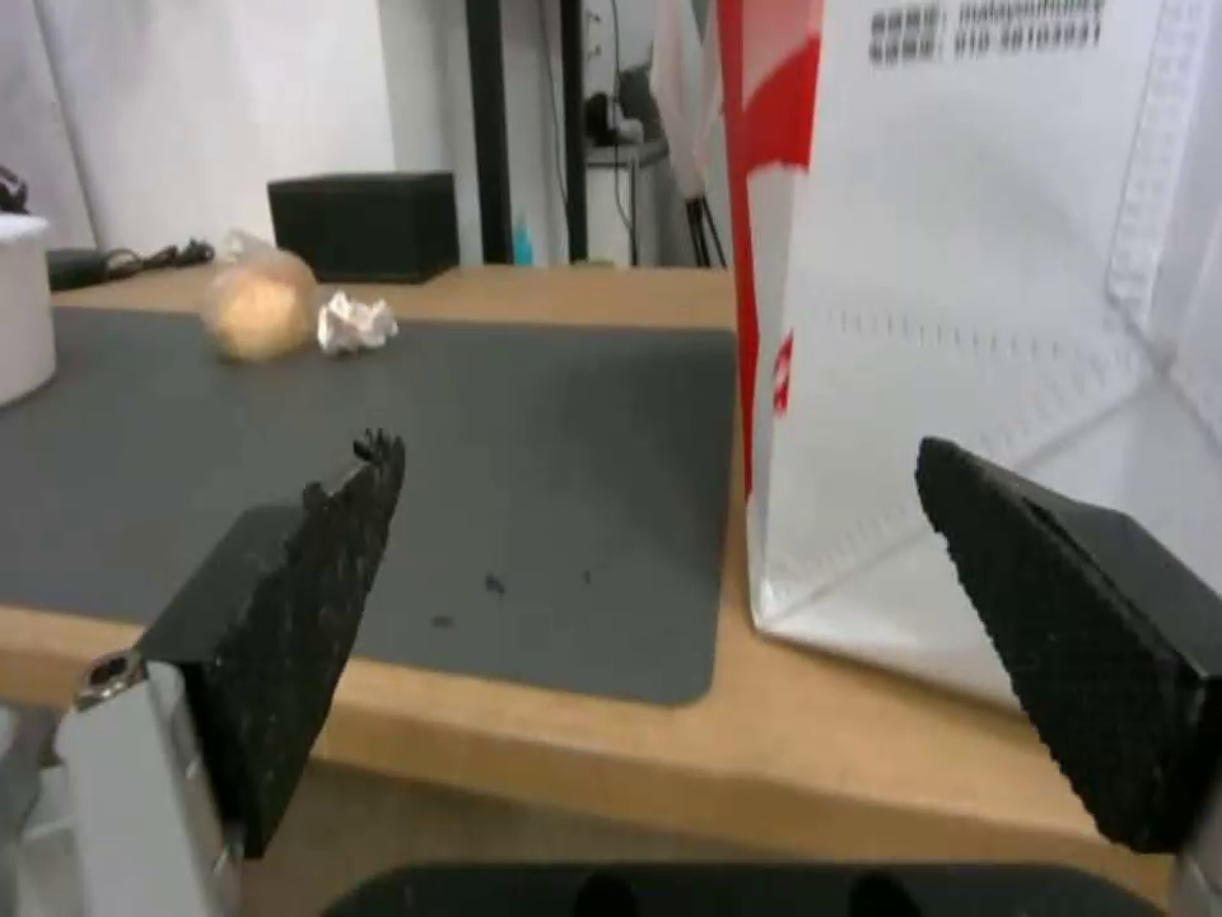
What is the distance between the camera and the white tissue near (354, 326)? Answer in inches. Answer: Looks like 20.6 inches.
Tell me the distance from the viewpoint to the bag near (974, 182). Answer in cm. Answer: The camera is 18.0 centimeters from the bag near (974, 182).
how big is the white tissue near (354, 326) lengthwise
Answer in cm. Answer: 6.1 centimeters end to end.
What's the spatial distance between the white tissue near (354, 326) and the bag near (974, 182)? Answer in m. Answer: Just about 0.474 meters.
